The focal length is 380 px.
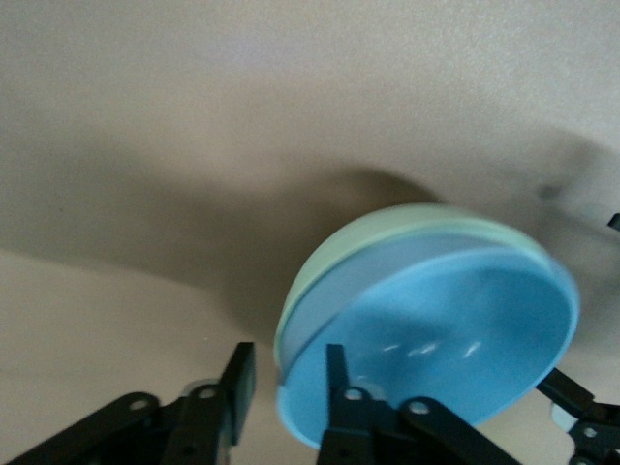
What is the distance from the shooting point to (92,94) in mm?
157

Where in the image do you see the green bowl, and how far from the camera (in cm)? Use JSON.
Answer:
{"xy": [325, 265], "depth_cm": 15.7}

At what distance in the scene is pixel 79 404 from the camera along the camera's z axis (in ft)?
0.858

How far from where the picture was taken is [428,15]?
0.495ft

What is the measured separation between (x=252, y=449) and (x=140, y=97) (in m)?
0.279

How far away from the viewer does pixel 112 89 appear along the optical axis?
157mm

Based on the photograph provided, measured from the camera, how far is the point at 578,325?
257mm

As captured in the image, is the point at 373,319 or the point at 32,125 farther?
the point at 373,319

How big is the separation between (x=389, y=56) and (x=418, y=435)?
0.142 metres

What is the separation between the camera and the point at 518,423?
1.047 feet

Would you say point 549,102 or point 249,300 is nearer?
point 549,102

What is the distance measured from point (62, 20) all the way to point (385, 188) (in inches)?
5.99

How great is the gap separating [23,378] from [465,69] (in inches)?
12.40

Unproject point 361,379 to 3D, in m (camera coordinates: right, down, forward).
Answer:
(0.027, 0.080, 0.209)

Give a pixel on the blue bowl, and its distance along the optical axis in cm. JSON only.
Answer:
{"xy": [435, 329], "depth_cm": 21.6}

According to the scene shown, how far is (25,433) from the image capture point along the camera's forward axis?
0.896 ft

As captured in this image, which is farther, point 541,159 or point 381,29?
point 541,159

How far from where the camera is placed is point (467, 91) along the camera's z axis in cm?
16.8

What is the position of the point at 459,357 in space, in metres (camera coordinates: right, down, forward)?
(0.083, 0.068, 0.211)
